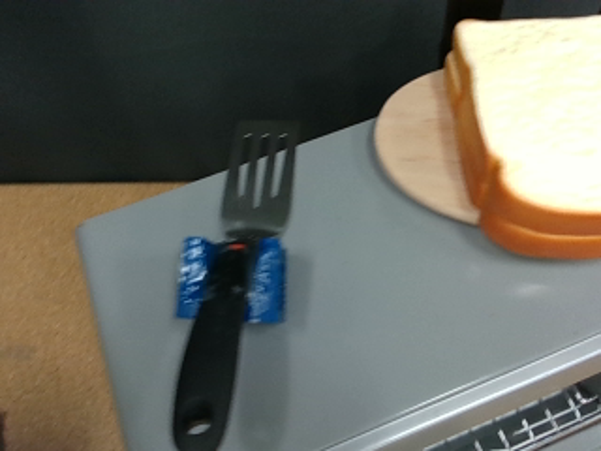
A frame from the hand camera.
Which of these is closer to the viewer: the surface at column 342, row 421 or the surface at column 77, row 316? the surface at column 342, row 421
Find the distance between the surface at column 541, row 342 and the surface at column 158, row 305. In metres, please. roughly 0.207 m
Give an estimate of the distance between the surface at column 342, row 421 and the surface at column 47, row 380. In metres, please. roughly 0.383 m
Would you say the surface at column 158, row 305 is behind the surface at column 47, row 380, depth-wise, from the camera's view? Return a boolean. false
